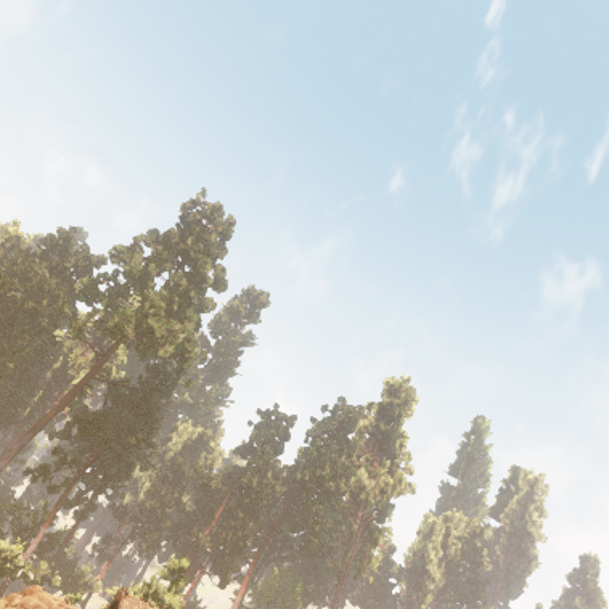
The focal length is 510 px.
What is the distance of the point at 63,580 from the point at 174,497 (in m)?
15.9

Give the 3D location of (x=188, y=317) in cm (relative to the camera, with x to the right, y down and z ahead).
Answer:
(-1581, 161, 7303)

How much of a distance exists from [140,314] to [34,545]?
90.5ft

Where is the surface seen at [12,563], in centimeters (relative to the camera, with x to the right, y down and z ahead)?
(-2809, 2491, 5349)

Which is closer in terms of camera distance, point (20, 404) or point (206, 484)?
point (20, 404)

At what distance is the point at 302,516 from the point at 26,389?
42.4 meters

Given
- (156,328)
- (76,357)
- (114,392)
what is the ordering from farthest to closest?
(76,357) > (114,392) > (156,328)

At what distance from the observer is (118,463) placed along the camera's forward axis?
72.3 metres

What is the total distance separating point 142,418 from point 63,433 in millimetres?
9235

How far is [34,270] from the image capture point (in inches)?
2780

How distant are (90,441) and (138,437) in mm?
7028

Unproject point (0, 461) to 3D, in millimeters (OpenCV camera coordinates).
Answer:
(-34042, 17605, 61889)

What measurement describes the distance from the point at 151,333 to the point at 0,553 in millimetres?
27026

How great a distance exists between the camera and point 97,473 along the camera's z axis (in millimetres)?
68645

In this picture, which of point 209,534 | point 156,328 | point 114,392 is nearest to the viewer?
point 156,328

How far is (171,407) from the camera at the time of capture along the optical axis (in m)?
81.7

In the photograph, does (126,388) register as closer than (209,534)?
Yes

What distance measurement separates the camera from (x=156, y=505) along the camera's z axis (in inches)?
2999

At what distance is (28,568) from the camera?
60317 millimetres

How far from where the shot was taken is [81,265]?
7419 centimetres

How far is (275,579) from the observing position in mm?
75425

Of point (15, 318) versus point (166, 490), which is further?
point (166, 490)

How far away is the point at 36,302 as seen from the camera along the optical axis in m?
70.4
